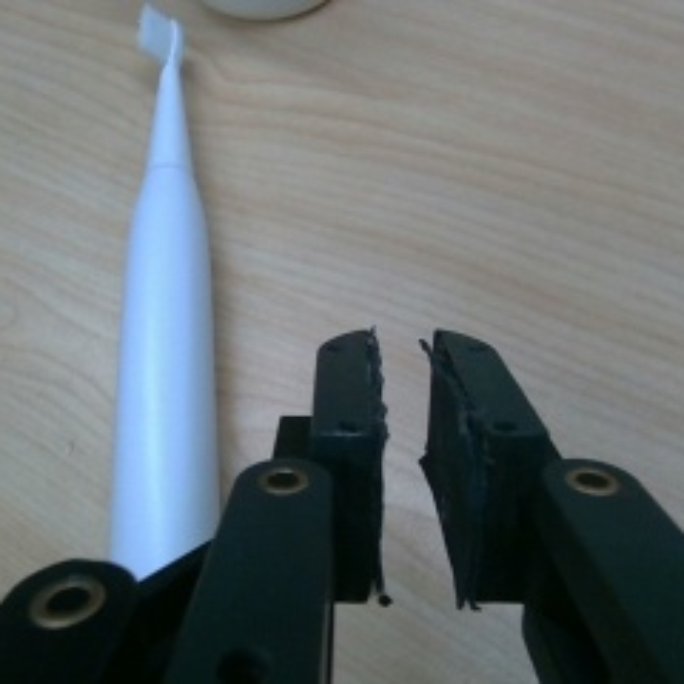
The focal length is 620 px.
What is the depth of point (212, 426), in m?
0.16
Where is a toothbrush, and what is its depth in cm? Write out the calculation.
Pixel: (166, 463)
Edges: (126, 292), (209, 292)
Apparent size = 209 - 126 = 83 px
Physical size ≈ 2.2 cm
Distance = focal length · physical size / apparent size = 620 · 2.2 / 83 = 16.4 cm
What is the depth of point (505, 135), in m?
0.21
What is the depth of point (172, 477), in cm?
15.0
